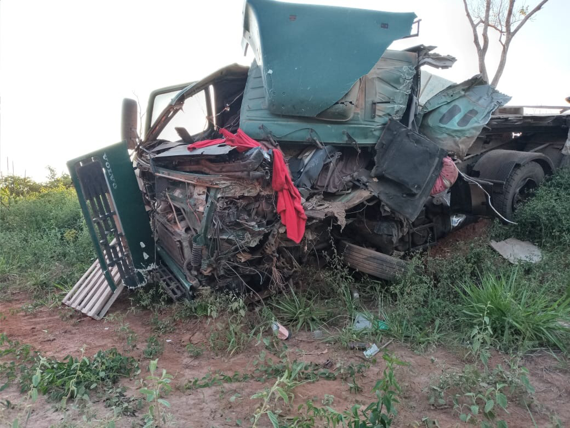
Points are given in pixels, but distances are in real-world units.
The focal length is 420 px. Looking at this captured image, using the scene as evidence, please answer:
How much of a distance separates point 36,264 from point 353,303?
4542 millimetres

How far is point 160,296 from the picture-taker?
15.9 ft

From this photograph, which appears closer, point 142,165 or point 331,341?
point 331,341

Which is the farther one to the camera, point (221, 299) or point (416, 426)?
point (221, 299)

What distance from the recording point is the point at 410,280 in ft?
14.1

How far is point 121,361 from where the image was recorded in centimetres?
329

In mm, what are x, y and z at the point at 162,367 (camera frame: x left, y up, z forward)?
(1014, -1273, 3438)

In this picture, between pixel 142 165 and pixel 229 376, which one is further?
pixel 142 165

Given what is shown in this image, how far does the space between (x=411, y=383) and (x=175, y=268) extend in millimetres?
2711

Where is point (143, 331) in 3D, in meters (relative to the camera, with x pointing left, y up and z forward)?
(1.45, -1.20, 4.25)

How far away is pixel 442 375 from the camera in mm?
2938

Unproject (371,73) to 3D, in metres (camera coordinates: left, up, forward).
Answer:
(-1.06, 1.72, 5.09)

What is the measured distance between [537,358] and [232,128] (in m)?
4.15

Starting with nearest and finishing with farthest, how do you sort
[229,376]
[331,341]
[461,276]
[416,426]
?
1. [416,426]
2. [229,376]
3. [331,341]
4. [461,276]

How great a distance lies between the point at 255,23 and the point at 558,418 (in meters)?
4.33

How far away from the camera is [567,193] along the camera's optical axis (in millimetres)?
5547

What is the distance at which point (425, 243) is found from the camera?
17.3ft

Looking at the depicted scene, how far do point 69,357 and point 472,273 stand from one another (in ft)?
13.2

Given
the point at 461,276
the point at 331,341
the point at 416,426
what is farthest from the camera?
the point at 461,276

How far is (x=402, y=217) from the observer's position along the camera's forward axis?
4.62m

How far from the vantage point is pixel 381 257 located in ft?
15.1

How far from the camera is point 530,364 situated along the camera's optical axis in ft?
10.3

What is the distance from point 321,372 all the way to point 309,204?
5.38 ft
